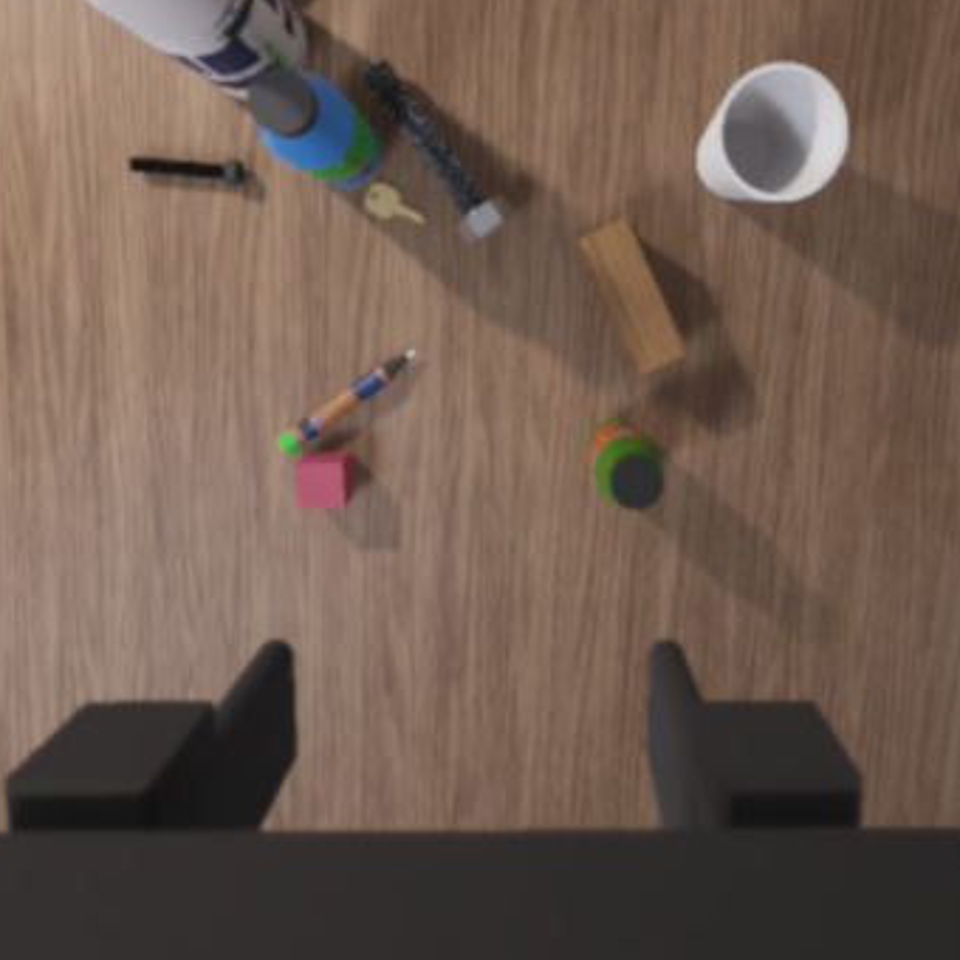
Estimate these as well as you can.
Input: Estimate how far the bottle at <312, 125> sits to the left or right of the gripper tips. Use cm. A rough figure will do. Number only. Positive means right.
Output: -10
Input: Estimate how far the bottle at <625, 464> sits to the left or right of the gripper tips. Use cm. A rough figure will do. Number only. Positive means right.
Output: +6
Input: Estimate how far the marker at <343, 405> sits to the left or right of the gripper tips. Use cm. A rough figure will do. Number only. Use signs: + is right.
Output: -11
